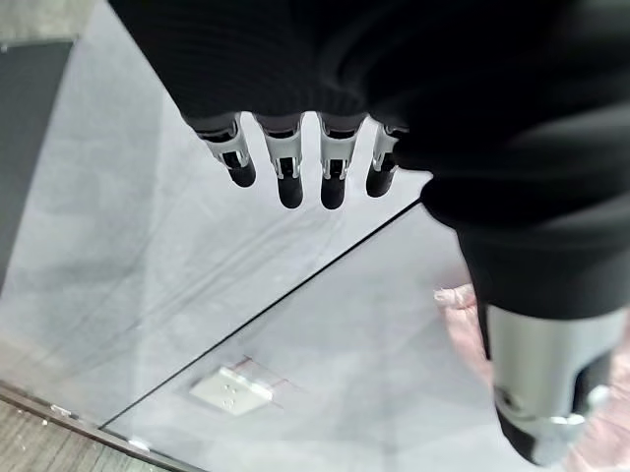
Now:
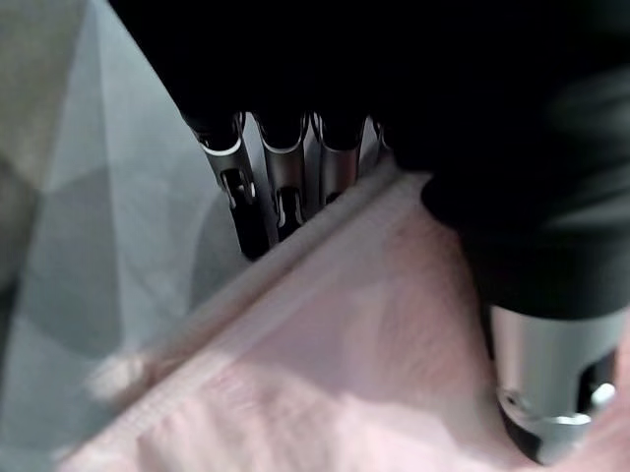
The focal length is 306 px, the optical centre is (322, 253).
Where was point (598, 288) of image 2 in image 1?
on the gripper
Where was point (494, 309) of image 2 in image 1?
on the gripper
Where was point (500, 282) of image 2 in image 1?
on the gripper
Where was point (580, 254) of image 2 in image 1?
on the gripper
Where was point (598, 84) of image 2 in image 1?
on the gripper
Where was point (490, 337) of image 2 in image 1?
on the gripper
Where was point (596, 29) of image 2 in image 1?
on the gripper
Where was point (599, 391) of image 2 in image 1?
on the gripper
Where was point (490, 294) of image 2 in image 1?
on the gripper
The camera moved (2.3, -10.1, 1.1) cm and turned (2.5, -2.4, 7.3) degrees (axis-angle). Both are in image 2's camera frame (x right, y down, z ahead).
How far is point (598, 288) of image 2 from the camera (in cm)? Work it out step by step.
In image 1: it moves with the camera, so can't triangulate
Depth ≈ 6.8 cm
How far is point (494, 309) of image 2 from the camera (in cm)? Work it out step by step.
In image 1: it moves with the camera, so can't triangulate
Depth ≈ 8.4 cm
